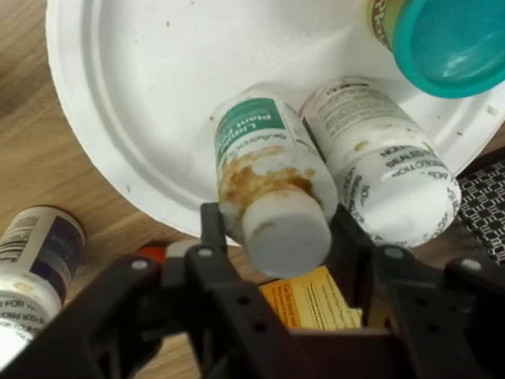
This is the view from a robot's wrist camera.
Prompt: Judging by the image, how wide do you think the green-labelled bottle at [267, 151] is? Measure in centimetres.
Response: 4.1

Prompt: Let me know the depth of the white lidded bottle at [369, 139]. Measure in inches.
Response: 6.5

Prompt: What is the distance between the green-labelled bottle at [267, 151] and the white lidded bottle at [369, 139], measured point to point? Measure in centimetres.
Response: 4.1

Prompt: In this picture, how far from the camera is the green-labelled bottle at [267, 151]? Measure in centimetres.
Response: 15.8

